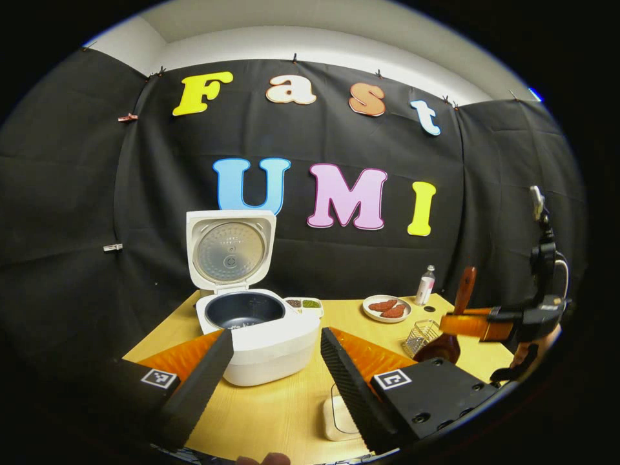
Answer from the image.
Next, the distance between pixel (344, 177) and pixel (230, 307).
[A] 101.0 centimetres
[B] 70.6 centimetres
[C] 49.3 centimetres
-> B
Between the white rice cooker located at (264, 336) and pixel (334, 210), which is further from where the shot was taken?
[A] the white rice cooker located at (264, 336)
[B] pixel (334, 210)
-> B
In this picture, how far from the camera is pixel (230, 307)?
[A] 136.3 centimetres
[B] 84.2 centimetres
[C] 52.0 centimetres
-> C
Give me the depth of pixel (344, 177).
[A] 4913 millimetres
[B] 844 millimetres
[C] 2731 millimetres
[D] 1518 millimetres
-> B
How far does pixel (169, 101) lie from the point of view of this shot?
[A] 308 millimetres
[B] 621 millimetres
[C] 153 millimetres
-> B
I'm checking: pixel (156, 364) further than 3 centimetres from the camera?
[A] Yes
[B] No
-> A
